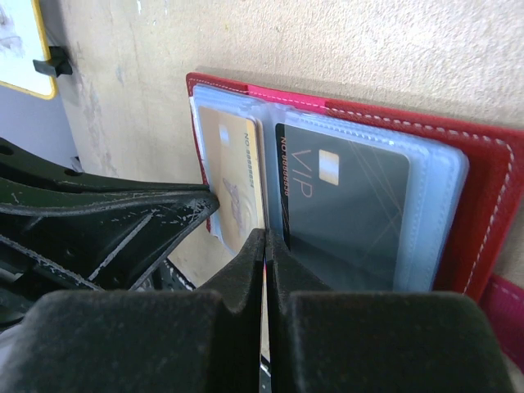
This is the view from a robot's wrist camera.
- Which side of the thin card at (342, 187) do I nudge, right or left, so it ends up closer to the middle of the image?
- Right.
- If the image were wrongly displayed as its mirror image, which way would one look from the gold card at (228, 134) to find the thin card at (342, 187), left or right?
- Left.
